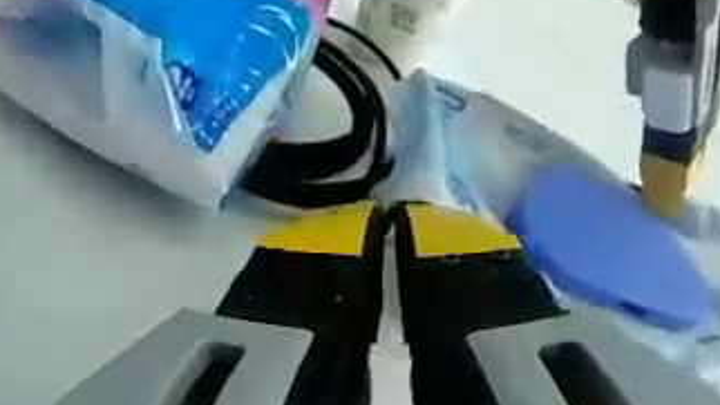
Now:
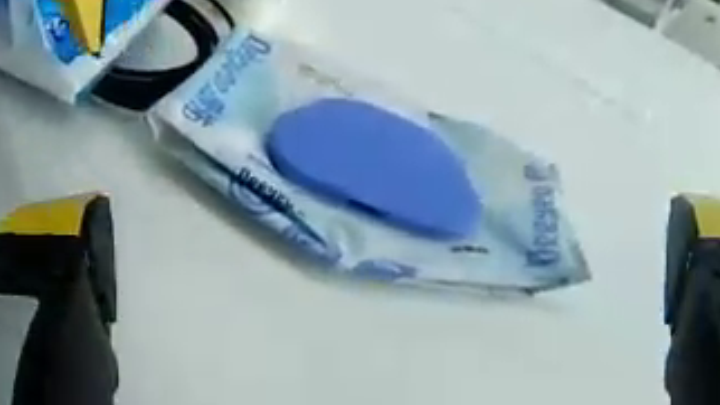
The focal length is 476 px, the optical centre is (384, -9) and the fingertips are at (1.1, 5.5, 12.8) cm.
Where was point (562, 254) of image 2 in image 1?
out of view
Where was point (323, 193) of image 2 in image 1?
[588, 292]
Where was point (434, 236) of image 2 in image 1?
[682, 328]
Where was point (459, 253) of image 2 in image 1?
[706, 344]
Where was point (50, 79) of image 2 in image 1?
[177, 170]
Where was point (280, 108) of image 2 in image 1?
[507, 182]
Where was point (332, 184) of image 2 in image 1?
[593, 281]
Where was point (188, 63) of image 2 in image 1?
[359, 128]
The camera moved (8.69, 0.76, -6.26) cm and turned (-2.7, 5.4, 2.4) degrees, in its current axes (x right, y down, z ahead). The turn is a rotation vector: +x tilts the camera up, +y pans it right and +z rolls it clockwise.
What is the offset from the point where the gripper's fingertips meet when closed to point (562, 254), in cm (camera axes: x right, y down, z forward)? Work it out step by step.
Match in image 1: out of view, so can't triangulate
Depth ≈ 19.2 cm
Right of the camera ≈ 8.6 cm
Down from the camera ≈ 12.7 cm
Offset = (right, down, depth) - fingertips = (8.6, 12.7, 19.2) - (1.1, 5.5, 12.8) = (7.5, 7.2, 6.4) cm
If I closed now, would that point be between the fingertips? no
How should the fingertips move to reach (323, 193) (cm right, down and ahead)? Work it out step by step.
Match in image 1: (588, 292)
Lens distortion: too large to triangulate
Depth ≈ 20.6 cm
Right of the camera ≈ -2.8 cm
Down from the camera ≈ 9.4 cm
Offset = (right, down, depth) - fingertips = (-2.8, 9.4, 20.6) - (1.1, 5.5, 12.8) = (-3.9, 3.9, 7.8) cm
If I closed now, would that point be between the fingertips? no
